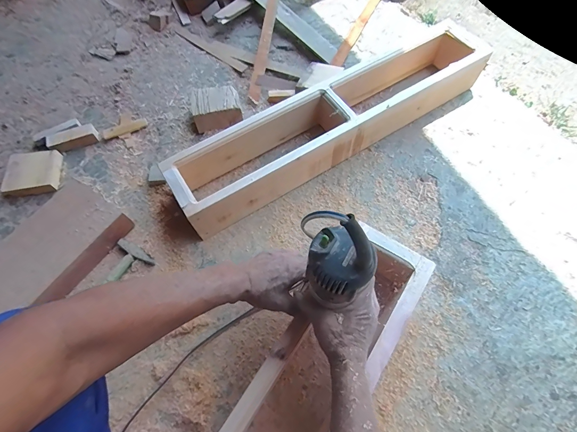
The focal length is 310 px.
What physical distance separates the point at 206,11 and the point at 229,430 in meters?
1.135

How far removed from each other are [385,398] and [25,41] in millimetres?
1383

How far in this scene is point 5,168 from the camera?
30.14 inches

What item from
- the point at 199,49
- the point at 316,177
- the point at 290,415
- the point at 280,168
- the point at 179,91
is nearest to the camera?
the point at 290,415

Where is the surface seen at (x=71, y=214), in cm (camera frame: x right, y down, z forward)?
(-44.5, -0.4, 63.7)

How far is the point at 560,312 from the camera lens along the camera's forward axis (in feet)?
1.932

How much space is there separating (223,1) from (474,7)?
3.006 ft

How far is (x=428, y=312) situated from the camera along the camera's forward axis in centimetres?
59.9

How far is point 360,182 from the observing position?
28.69 inches

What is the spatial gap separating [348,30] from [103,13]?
31.60 inches

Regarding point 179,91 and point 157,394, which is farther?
point 179,91

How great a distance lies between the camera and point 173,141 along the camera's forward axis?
2.630 ft

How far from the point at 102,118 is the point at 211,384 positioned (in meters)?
0.729

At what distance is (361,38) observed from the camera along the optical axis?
3.096 feet

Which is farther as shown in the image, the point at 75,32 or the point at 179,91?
the point at 75,32

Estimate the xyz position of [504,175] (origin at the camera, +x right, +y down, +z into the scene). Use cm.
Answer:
(50.0, -9.3, 72.1)

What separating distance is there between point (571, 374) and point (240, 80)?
3.285 ft

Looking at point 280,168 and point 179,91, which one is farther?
point 179,91

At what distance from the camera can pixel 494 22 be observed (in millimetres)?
1116

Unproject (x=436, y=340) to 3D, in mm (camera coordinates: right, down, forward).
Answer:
(273, 231, 575)

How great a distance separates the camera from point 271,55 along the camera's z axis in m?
0.929

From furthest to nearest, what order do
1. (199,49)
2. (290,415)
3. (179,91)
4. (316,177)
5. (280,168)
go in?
(199,49)
(179,91)
(316,177)
(280,168)
(290,415)

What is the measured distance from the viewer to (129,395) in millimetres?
552
